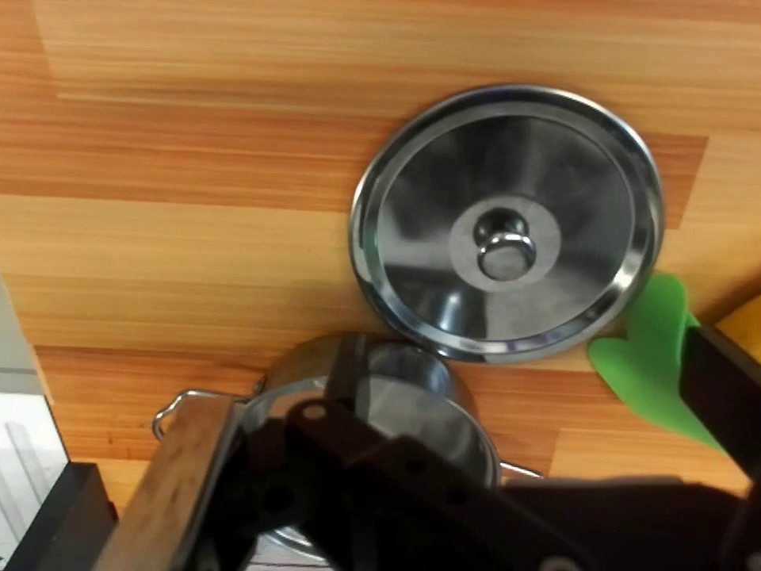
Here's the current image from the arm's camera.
> As the camera sees it, how much left or right, up or down, and forward or back does the silver pot at (420, 407) need to travel to get to the lid at (505, 224)?
2.7 cm right, 6.0 cm up, 1.4 cm back
> Is the lid more than 24 cm wide? (Y/N)
N
